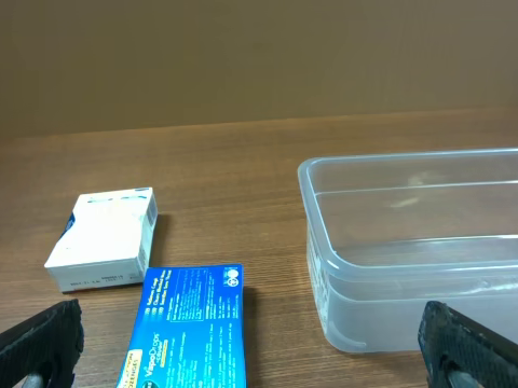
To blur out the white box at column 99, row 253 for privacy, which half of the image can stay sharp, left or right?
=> Right.
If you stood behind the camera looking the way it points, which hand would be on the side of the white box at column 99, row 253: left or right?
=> Left.
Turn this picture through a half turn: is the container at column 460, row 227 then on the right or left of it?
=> Left.
